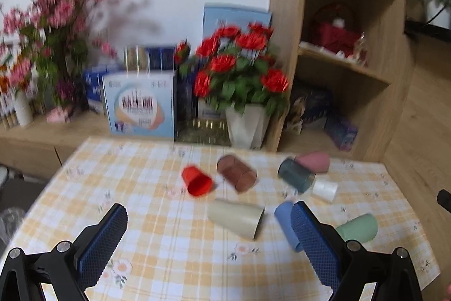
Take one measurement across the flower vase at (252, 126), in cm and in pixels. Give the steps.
True size ≈ 13.5 cm
Opposite edges: (228, 129), (267, 125)
Size in the image = √((267 - 228)² + (129 - 125)²) = 39 px
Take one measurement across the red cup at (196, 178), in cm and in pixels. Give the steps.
True size ≈ 8.1 cm
Opposite edges: (192, 165), (203, 195)
Size in the image = √((203 - 192)² + (195 - 165)²) = 32 px
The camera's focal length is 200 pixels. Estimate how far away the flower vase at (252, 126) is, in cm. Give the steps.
Depth = focal length · true size / size in the image = 200 · 13.5 / 39 = 69.2 cm
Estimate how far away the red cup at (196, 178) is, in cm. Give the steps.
Depth = focal length · true size / size in the image = 200 · 8.1 / 32 = 50.6 cm
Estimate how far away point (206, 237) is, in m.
0.397
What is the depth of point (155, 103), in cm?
70.4
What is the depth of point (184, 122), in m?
0.881
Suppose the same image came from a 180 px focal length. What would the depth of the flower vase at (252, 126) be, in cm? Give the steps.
Depth = focal length · true size / size in the image = 180 · 13.5 / 39 = 62.3 cm
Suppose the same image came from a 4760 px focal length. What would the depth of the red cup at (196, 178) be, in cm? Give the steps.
Depth = focal length · true size / size in the image = 4760 · 8.1 / 32 = 1204.9 cm
